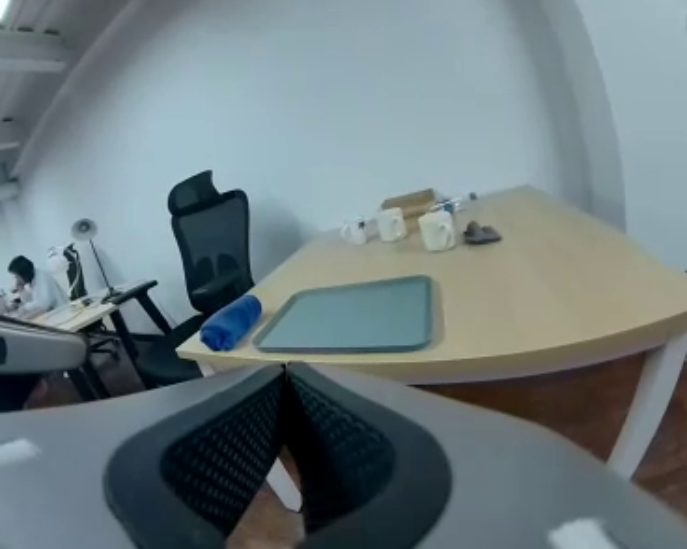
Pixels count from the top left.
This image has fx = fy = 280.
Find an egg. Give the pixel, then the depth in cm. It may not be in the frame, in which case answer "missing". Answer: missing
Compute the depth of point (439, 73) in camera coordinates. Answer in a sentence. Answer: The range from the camera to point (439, 73) is 95.5 cm.
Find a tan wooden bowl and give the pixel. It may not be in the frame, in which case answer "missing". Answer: missing
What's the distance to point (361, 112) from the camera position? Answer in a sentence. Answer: The camera sees point (361, 112) at a depth of 109.6 cm.
